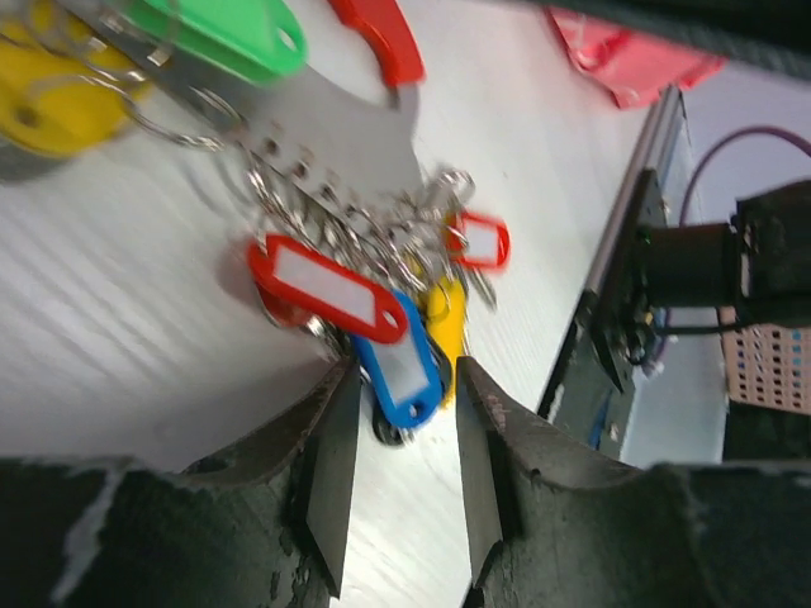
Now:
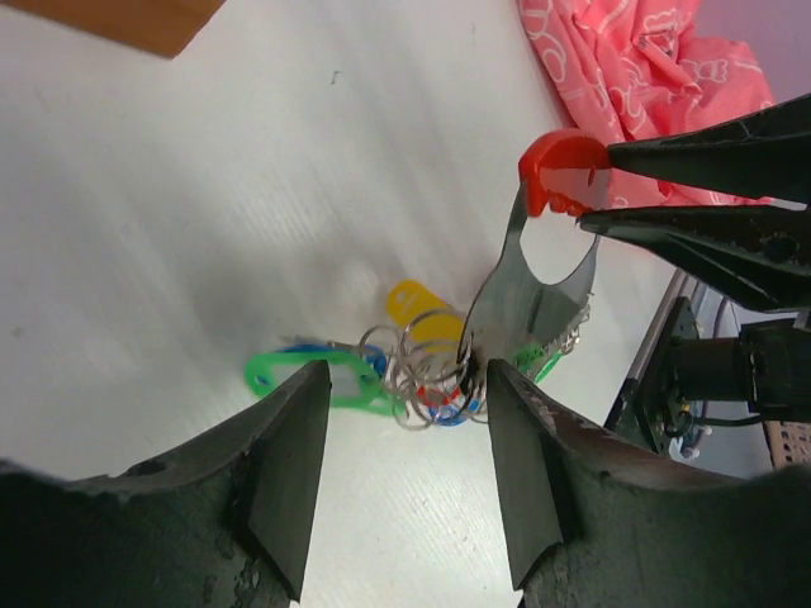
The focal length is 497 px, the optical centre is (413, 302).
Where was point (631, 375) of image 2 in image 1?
[589, 286]
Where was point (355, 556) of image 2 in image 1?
out of view
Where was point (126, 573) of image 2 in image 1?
on the gripper
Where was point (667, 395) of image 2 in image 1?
[632, 308]
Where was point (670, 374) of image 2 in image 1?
[637, 278]
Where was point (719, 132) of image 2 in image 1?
moved
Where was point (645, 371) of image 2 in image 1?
[605, 280]
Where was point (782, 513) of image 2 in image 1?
on the gripper
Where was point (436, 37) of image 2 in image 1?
out of view
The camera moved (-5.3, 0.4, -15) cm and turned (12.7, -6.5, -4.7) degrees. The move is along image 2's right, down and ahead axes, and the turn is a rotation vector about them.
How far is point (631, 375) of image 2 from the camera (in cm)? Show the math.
In image 1: (589, 286)
Lens distortion: small
Without the rotation = (589, 286) rotated by (-12.7, 6.5, 4.7) degrees = (656, 417)
Parallax in y = 417 − 375 = 42 px
Pixels from centre = 417 − 302 = 115 px
Depth = (focal length × move down − pixels from centre × move ahead) ÷ parallax = (497 × 0.4 − 115 × (-15)) ÷ 42 = (198.8 − (-1725)) ÷ 42 = 1923.8 ÷ 42 = 45.8 cm
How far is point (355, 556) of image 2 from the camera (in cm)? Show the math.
In image 1: out of view, so can't triangulate
Estimated depth ≈ 21.1 cm
